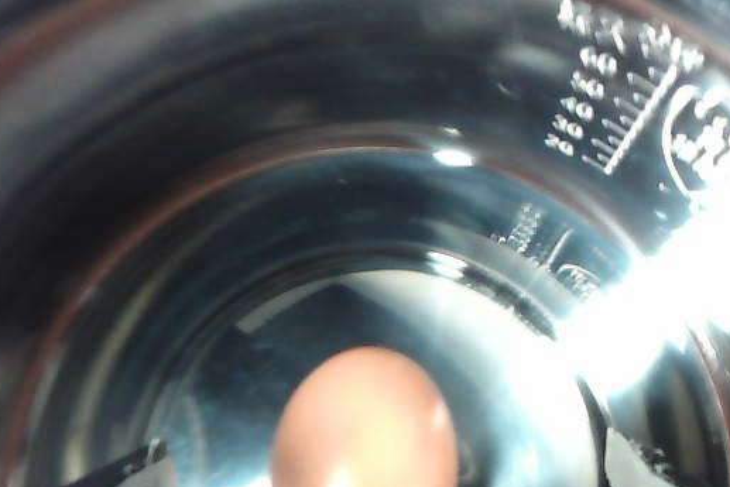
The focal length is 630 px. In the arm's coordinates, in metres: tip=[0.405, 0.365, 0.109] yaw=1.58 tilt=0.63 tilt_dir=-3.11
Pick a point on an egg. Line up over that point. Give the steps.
Egg: at (360, 480)
Spot straight below the gripper: (396, 458)
Gap right in the picture ≈ -0.007 m
Gap up in the picture ≈ -0.005 m
Picture right, in the arm's axes = (cos(yaw), sin(yaw)) = (cos(1.58), sin(1.58)) = (-0.009, 1.000)
Picture up, in the arm's axes = (-sin(yaw), cos(yaw)) = (-1.000, -0.009)
Move = gap right × picture right + gap up × picture up = -0.007 × (-0.009, 1.000) + (-0.005) × (-1.000, -0.009) = (0.005, -0.007) m
Goal = tip + move = (0.405, 0.365) + (0.005, -0.007) = (0.410, 0.358) m
Distance to move = √(0.005² + (-0.007)²) = 0.009 m
Lined up before the move (within 0.02 m)? 0.009 < 0.02, so yes
